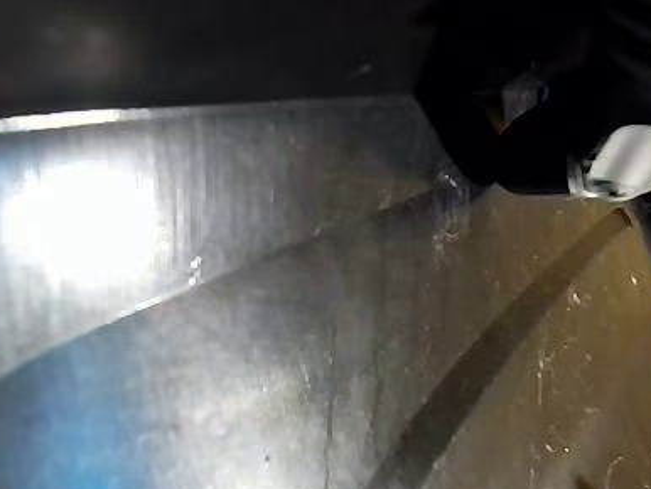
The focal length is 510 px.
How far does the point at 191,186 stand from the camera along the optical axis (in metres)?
0.065

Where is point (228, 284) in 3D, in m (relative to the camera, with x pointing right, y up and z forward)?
(-0.014, -0.005, 0.071)

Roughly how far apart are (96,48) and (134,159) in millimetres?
13

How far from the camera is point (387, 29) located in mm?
77

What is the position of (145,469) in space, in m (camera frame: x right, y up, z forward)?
(-0.020, -0.026, 0.058)

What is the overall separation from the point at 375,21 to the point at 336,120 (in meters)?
0.015

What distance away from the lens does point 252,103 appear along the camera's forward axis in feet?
0.222

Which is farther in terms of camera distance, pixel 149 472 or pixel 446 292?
pixel 446 292

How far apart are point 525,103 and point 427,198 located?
23mm

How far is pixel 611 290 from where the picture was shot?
0.137 metres

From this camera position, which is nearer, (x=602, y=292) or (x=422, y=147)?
(x=422, y=147)

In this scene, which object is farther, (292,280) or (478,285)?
(478,285)

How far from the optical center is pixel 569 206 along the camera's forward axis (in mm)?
127

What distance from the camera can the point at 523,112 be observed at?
8.0cm

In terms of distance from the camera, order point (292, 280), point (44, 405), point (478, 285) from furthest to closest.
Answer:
1. point (478, 285)
2. point (292, 280)
3. point (44, 405)

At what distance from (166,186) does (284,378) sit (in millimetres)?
32

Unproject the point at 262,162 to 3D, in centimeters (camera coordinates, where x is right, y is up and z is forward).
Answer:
(-0.9, 1.2, 7.2)

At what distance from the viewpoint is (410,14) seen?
7.4cm

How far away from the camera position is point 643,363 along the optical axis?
14.1 centimetres

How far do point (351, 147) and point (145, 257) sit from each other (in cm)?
3.7

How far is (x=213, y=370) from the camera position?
6.6 centimetres

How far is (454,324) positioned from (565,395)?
56 mm

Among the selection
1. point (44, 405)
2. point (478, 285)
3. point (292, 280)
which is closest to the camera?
point (44, 405)
